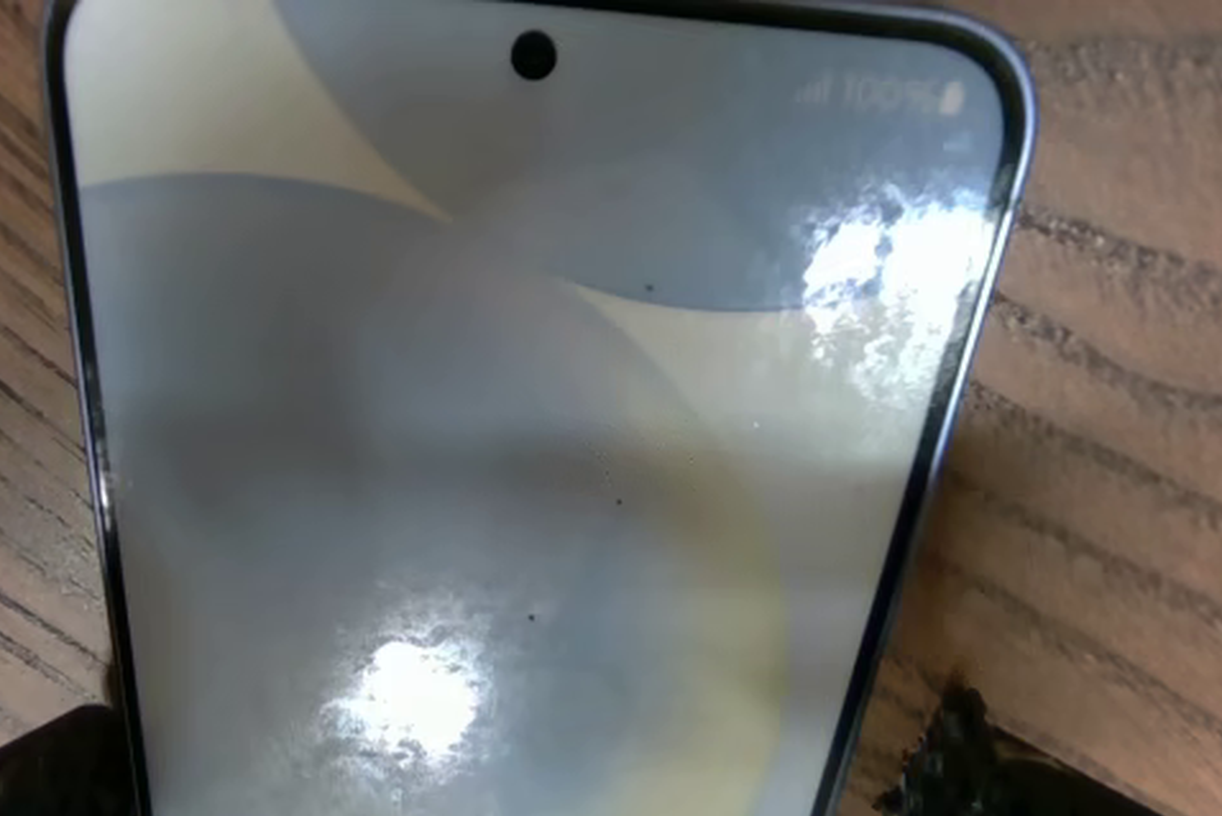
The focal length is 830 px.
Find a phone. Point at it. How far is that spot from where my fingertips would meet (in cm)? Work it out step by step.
Where the fingertips would meet: pixel (528, 756), depth ≈ 9.5 cm
Phone: pixel (530, 264), depth ≈ 7.2 cm
Forward = object depth - fingertip depth = 7.2 - 9.5 = -2.3 cm
Right of the fingertips ≈ 0.0 cm
Down from the fingertips ≈ -5.1 cm
Total distance = sqrt(forward^2 + right^2 + down^2) = sqrt((-2.3)^2 + 0.0^2 + (-5.1)^2) = 5.6 cm
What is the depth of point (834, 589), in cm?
8.4
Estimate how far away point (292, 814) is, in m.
0.095
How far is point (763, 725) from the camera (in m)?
0.090
